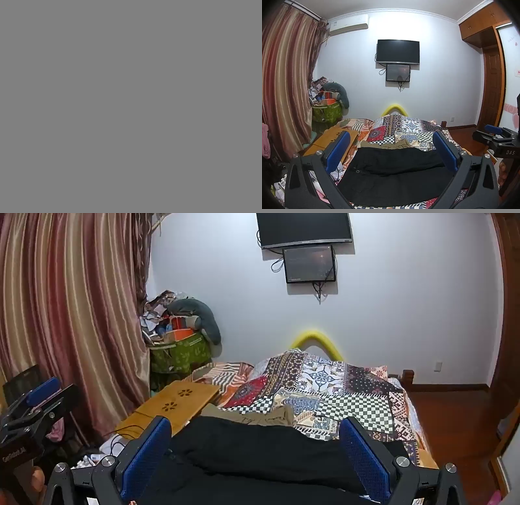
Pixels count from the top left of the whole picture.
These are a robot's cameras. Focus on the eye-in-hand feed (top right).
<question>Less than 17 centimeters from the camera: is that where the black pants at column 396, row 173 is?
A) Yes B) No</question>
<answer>B) No</answer>
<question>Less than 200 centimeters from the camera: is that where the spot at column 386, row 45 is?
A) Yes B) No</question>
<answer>A) Yes</answer>
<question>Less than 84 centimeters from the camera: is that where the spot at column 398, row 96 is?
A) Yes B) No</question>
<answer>B) No</answer>
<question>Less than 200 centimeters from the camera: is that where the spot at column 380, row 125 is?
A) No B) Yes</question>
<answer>B) Yes</answer>
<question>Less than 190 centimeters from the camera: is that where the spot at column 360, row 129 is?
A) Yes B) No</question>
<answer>A) Yes</answer>
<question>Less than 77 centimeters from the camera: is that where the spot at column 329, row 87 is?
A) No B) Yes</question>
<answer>A) No</answer>
